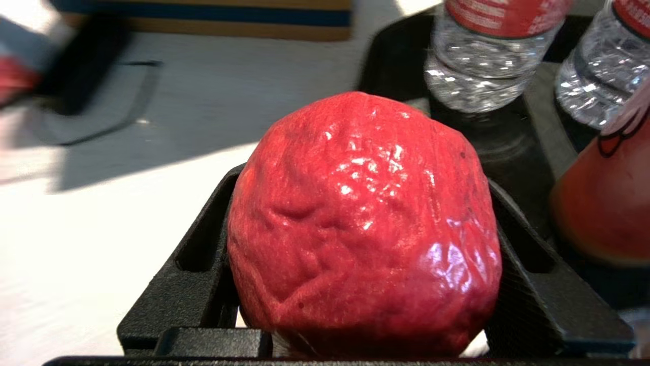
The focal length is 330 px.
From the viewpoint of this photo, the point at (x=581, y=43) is 7.8 inches away.
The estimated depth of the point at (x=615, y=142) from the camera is 5.3 inches.
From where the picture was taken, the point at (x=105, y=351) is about 6.9 inches away.
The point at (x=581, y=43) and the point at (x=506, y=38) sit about 2.7 inches from each other.
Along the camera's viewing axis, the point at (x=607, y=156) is 5.5 inches out.
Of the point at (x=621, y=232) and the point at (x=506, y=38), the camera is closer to the point at (x=621, y=232).
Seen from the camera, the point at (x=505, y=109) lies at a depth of 8.8 inches.
